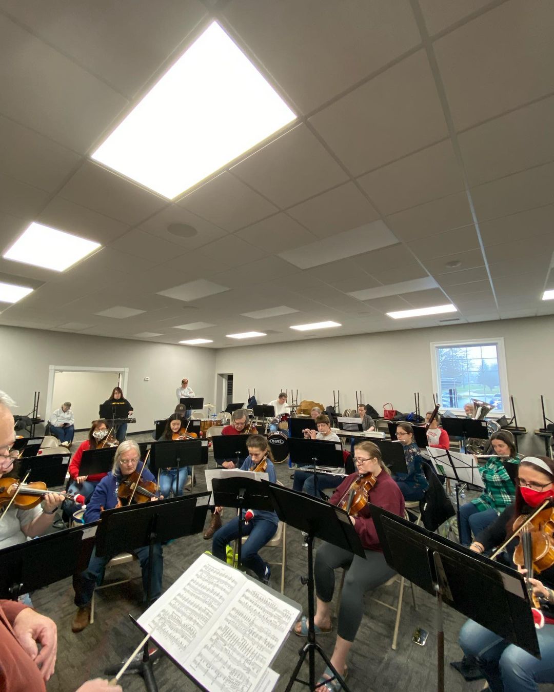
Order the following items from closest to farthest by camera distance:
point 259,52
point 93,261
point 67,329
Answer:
1. point 259,52
2. point 93,261
3. point 67,329

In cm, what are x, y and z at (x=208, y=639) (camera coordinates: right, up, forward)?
(-22, -95, 101)

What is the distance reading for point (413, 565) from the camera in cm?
148

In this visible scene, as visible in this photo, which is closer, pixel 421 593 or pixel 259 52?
pixel 259 52

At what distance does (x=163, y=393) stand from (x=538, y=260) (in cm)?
1020

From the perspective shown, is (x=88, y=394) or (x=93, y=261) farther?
(x=88, y=394)

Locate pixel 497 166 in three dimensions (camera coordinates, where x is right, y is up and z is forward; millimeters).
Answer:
(1459, 1190, 2066)

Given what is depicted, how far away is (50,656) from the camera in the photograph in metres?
1.06

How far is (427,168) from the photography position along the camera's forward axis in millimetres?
2090

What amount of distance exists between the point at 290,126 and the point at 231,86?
374 mm

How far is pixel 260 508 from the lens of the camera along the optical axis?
234 cm

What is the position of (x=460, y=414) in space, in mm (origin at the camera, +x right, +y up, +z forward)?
(4246, -1597, 7227)

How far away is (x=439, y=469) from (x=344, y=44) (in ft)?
11.8

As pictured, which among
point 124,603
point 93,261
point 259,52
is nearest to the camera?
point 259,52

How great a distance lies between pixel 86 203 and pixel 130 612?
3146mm

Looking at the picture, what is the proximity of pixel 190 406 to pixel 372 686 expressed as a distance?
7434 millimetres

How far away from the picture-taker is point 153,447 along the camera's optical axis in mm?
3441

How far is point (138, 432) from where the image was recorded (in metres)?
9.79

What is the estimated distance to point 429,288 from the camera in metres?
4.64

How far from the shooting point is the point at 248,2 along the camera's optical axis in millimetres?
1183

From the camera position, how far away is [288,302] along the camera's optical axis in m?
5.43

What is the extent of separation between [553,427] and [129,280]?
7.74 metres

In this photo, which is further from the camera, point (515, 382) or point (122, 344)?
point (122, 344)
